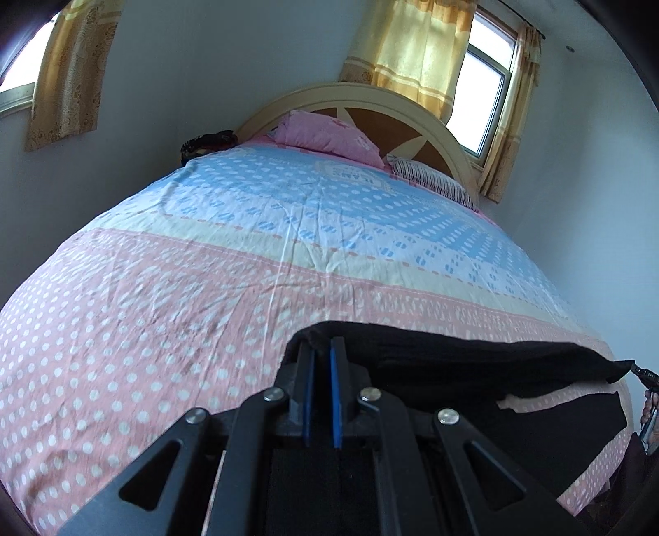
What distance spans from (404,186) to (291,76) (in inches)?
45.15

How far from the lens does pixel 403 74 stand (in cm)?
125.1

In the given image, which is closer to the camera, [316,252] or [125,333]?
[125,333]

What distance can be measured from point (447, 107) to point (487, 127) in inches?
18.28

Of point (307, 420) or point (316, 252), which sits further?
point (316, 252)

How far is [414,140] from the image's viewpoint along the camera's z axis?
4.948 ft

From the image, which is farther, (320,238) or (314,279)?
(320,238)

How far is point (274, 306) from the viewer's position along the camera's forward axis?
0.271 metres

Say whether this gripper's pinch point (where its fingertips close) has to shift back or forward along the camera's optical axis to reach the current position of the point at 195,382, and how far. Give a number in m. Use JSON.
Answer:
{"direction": "forward", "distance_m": 0.041}

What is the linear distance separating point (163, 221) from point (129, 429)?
325 millimetres

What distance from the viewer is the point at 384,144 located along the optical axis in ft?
5.067

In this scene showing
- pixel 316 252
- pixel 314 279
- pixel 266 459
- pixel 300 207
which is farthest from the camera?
pixel 300 207

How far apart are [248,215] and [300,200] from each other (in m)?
0.167

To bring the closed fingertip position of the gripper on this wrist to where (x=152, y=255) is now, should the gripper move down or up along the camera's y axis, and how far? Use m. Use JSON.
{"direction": "up", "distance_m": 0.069}

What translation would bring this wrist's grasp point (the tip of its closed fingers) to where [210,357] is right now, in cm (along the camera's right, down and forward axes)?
(-9.6, 3.1, 6.5)

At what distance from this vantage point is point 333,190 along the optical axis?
27.44 inches

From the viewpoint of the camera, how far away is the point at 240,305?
25.6 cm

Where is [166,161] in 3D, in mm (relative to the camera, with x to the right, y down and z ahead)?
(-1110, -854, 1398)

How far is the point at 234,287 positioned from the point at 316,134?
1167 mm

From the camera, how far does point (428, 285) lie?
397 mm

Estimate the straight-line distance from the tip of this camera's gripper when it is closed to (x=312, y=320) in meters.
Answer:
0.142

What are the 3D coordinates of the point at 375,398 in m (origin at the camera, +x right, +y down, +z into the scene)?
(0.017, 0.037, 0.072)

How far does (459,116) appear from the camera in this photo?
1468 mm

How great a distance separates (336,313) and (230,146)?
1480mm

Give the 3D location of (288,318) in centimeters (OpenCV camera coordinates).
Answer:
(-3.6, 3.9, 26.3)

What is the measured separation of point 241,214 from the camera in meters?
0.422

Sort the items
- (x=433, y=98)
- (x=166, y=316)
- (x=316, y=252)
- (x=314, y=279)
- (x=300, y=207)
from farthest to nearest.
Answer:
(x=433, y=98), (x=300, y=207), (x=316, y=252), (x=314, y=279), (x=166, y=316)
